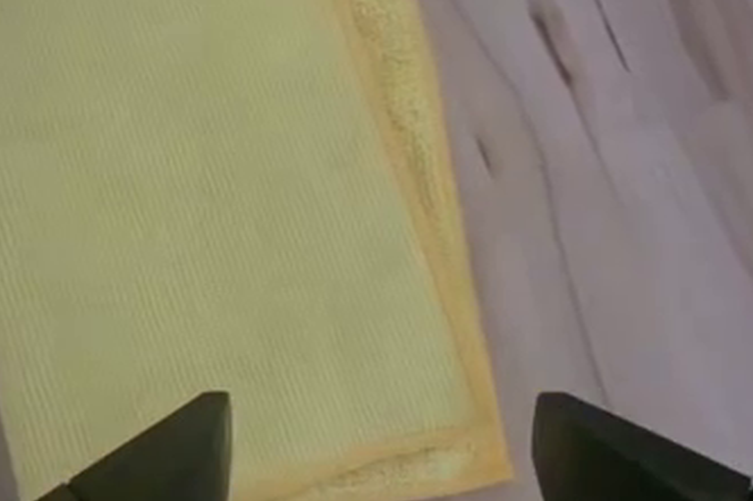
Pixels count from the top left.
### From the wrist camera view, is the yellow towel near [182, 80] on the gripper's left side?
yep

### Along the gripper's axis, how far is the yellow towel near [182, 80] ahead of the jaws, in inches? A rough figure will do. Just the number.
6

